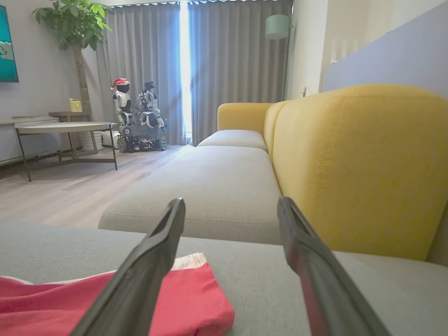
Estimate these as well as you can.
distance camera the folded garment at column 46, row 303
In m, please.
About 0.231 m.
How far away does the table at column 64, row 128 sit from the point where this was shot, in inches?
About 77.3 in.
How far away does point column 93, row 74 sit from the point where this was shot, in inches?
About 143.7 in.
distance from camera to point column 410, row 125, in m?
About 0.447 m.
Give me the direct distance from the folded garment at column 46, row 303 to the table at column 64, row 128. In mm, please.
About 2132 mm.
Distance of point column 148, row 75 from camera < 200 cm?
Nope.
